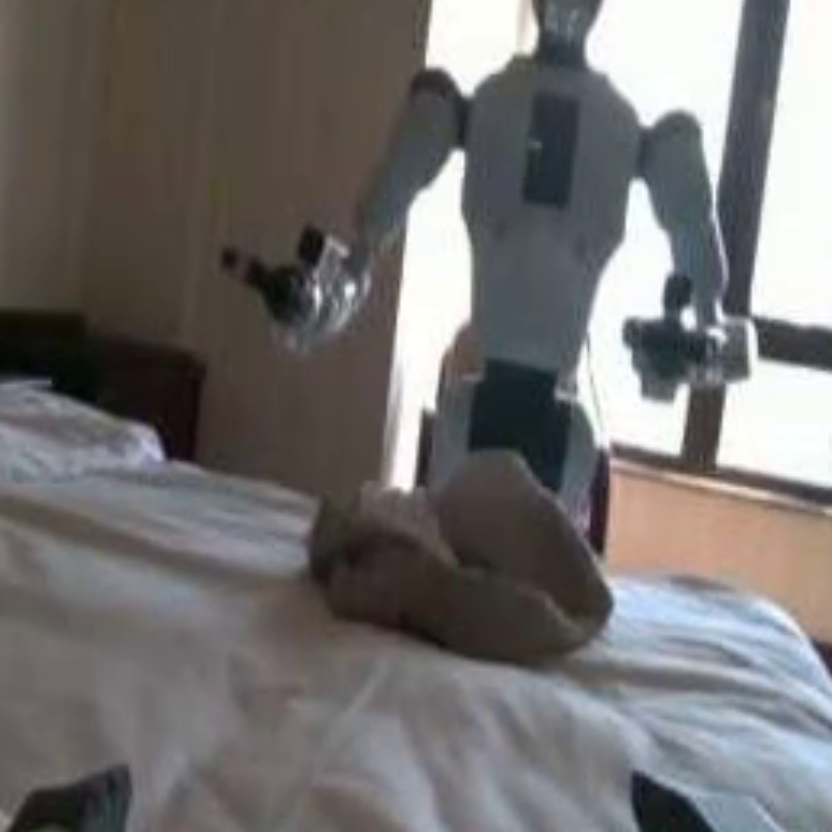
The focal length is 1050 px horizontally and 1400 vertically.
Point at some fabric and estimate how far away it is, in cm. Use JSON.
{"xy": [420, 546], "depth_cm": 110.3}
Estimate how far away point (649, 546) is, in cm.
440.6
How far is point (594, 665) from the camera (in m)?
1.062
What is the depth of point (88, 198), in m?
3.811
